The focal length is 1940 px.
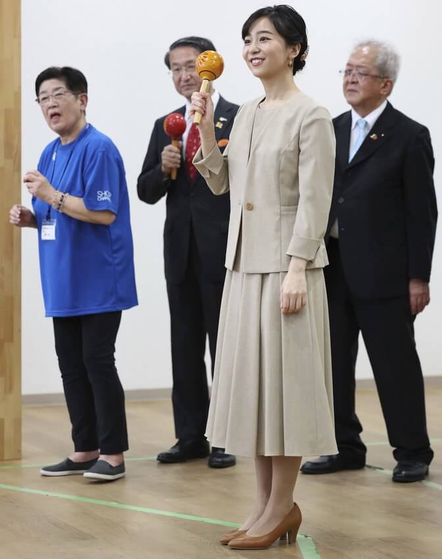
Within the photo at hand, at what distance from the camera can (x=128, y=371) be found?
12180 mm

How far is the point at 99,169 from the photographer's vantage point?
24.3 feet

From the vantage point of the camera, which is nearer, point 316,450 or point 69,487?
point 316,450

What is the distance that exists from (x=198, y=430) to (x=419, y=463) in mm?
1168

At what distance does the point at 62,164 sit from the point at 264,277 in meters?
2.21

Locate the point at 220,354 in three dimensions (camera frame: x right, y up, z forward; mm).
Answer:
(-1, -221, 5699)

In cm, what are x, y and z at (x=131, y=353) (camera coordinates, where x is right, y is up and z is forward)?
(-56, -46, 1219)

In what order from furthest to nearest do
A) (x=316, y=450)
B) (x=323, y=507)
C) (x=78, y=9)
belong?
1. (x=78, y=9)
2. (x=323, y=507)
3. (x=316, y=450)

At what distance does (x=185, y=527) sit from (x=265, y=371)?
84cm

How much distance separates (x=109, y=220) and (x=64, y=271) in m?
0.26

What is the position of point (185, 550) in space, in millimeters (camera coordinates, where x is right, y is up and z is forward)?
(-100, -773, 5539)

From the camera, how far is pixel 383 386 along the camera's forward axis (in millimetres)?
7754

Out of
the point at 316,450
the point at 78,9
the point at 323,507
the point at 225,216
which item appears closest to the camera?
the point at 316,450

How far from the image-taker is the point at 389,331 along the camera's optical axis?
25.2 ft

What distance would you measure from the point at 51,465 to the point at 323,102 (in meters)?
5.73

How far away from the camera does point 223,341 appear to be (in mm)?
5660

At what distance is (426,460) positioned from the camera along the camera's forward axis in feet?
25.2

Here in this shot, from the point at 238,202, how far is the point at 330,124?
14.5 inches

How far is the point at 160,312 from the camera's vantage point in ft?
40.5

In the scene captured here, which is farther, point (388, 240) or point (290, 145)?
point (388, 240)

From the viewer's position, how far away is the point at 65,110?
750cm

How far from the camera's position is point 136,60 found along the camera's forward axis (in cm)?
1207

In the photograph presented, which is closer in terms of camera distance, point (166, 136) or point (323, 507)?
point (323, 507)
